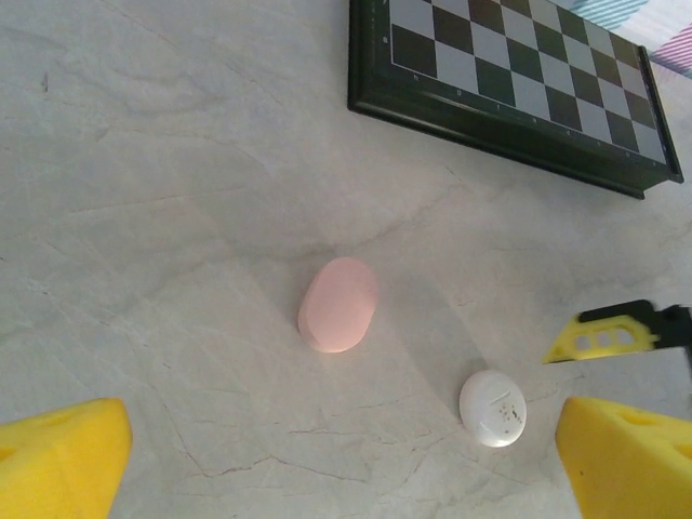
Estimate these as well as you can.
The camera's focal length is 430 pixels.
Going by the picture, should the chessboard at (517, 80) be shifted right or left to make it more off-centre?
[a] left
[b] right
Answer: b
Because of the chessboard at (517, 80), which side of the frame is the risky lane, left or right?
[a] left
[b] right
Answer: b
